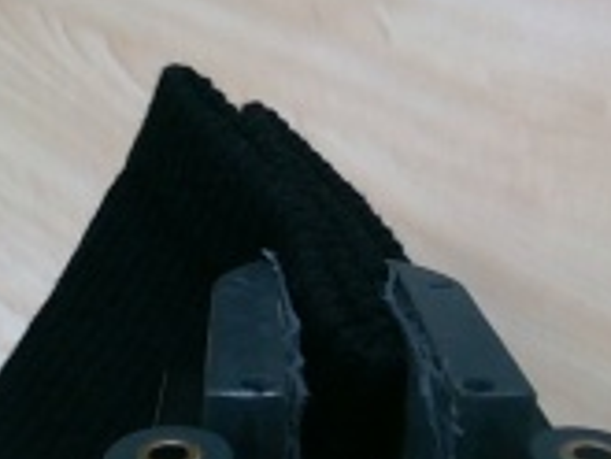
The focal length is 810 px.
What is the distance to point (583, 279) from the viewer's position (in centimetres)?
20.4

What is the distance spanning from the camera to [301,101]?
25.8 cm

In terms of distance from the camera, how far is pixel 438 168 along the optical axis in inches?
9.22

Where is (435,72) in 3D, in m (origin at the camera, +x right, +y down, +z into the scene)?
(0.041, -0.050, 0.264)

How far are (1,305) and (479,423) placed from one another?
0.540ft

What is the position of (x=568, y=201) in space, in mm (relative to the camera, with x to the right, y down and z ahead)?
(71, -7, 222)

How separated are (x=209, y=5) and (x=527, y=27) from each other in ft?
0.370

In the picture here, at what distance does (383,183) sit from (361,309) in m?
0.137

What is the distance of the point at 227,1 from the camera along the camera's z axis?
0.300 metres

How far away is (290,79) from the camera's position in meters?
0.266

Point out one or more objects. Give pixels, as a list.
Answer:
- black knitted sock (220, 223)

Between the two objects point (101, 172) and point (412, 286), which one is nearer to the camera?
point (412, 286)

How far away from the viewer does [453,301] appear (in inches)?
3.67

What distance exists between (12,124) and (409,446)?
0.212m

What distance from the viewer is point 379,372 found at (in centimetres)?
8.9

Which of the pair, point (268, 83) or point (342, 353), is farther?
point (268, 83)

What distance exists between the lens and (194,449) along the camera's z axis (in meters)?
0.069

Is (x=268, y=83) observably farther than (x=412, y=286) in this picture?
Yes
